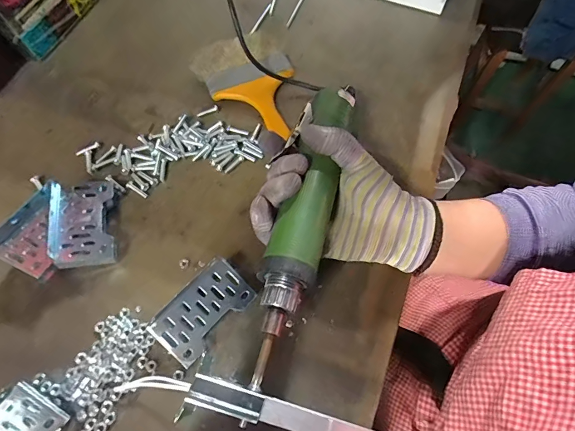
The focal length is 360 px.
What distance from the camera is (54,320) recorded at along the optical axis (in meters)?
0.31

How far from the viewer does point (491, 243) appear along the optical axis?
294 mm

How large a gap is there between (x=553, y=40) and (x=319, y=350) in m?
1.12

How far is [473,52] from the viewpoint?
1.08m

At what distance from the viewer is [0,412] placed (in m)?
0.26

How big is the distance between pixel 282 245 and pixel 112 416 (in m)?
0.18

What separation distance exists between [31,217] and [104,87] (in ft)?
0.55

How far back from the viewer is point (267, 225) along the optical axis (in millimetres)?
277

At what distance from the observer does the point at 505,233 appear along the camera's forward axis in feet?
0.96

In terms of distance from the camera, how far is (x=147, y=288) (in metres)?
0.32

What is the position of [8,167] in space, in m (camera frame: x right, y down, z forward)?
(-0.271, -0.047, 0.365)

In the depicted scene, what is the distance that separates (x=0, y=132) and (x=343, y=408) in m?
0.41

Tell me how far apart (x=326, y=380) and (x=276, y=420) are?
0.08m

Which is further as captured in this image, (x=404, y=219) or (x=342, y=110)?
(x=342, y=110)

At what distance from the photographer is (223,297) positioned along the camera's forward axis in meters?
0.29

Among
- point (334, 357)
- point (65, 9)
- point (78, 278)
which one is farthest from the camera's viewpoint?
point (65, 9)

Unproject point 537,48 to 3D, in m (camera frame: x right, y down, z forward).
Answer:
(0.698, -0.466, 0.973)

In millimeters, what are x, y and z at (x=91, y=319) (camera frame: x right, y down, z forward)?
(-163, 86, 309)

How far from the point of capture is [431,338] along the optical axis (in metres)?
0.37

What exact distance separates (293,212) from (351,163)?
0.06 m

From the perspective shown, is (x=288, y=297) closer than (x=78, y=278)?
Yes

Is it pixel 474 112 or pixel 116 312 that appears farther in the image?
pixel 474 112

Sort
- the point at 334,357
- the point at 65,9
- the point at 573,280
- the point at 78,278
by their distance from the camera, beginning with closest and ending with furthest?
the point at 573,280, the point at 334,357, the point at 78,278, the point at 65,9
